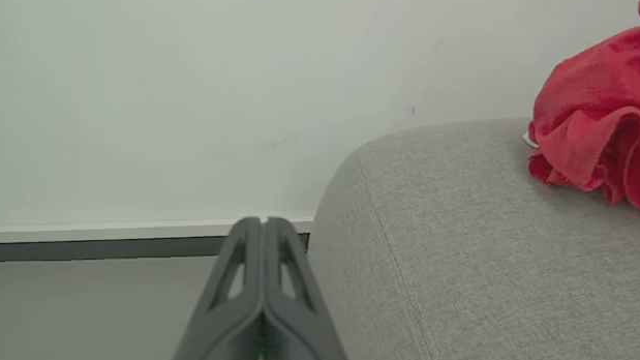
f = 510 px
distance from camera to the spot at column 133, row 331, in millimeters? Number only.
686

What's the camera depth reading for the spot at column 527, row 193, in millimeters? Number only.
357

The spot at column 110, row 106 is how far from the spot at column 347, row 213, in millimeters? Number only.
427

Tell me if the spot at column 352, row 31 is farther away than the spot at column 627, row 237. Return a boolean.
True

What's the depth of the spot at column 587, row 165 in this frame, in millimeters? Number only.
309

